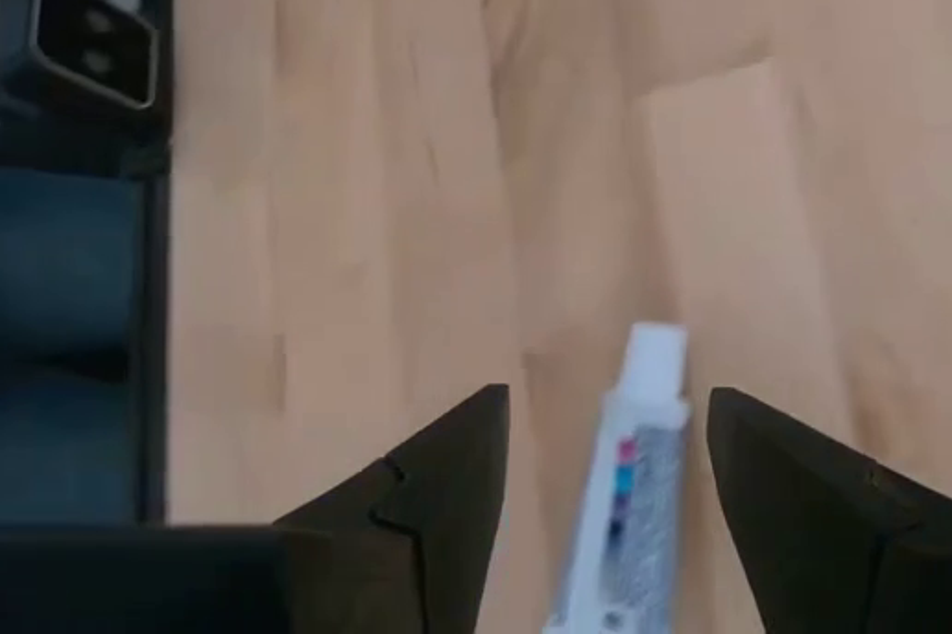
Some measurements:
From the image, the width of the white cap at <655, 349> is estimated at 0.016 m.
The camera sees the white cap at <655, 349> at a depth of 0.164 m.
